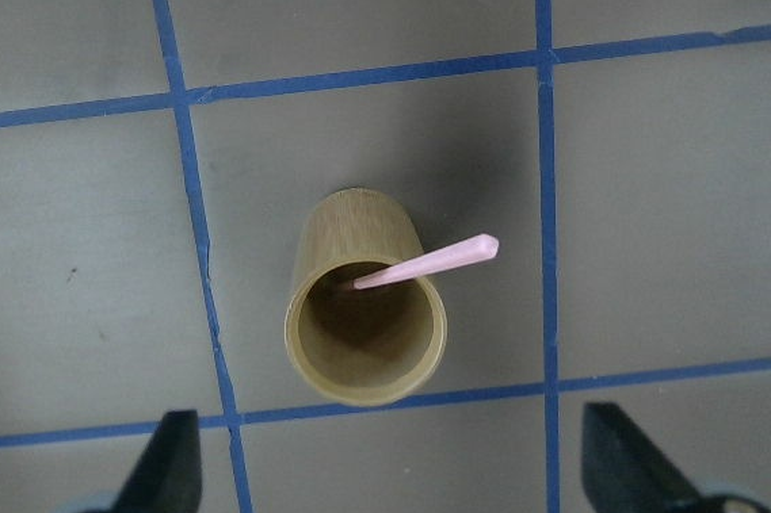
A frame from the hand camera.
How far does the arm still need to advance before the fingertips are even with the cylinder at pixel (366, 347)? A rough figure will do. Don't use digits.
two hundred eight millimetres
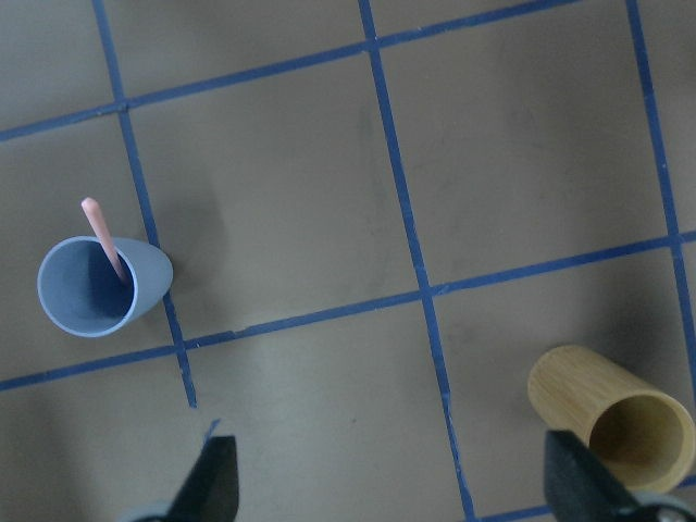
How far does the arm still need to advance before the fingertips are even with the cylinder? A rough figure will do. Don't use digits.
two hundred twenty-nine millimetres
